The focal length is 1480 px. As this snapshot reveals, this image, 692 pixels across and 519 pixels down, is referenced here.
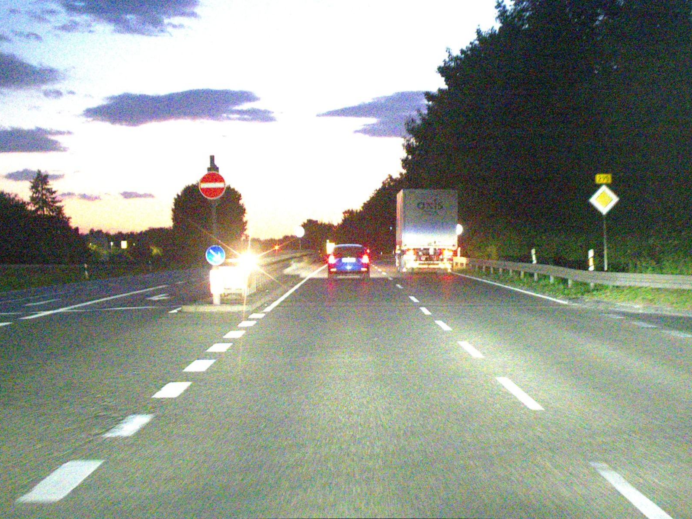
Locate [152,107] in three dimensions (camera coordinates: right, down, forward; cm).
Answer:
(-421, -328, 3227)

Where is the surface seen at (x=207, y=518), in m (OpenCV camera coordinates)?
(-0.82, 1.52, 8.77)

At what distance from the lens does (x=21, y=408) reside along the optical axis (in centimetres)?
1479

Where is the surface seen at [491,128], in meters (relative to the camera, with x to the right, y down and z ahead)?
(6.35, -5.68, 64.57)

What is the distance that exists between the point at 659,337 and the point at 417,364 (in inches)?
295

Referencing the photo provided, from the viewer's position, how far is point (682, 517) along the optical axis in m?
8.72

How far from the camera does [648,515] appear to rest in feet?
28.8

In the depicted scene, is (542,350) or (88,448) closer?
(88,448)

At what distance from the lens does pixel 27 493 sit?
9677 mm

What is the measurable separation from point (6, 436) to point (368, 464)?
136 inches

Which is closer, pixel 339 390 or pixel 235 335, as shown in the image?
pixel 339 390

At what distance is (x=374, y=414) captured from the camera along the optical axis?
14052mm

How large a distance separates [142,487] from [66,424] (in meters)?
3.92

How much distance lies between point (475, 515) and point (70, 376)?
10.5 metres

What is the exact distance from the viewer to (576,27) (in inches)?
2239

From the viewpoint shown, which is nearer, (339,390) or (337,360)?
(339,390)

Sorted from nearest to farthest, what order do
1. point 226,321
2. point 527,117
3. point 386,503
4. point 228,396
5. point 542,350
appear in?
1. point 386,503
2. point 228,396
3. point 542,350
4. point 226,321
5. point 527,117

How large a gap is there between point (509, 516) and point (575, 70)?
1844 inches

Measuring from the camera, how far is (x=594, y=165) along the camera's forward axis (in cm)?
5370

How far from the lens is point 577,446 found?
39.0 feet

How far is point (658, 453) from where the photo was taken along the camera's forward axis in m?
11.5

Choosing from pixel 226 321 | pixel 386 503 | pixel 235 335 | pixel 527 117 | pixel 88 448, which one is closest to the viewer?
pixel 386 503

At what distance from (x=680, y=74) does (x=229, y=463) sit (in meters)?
28.8
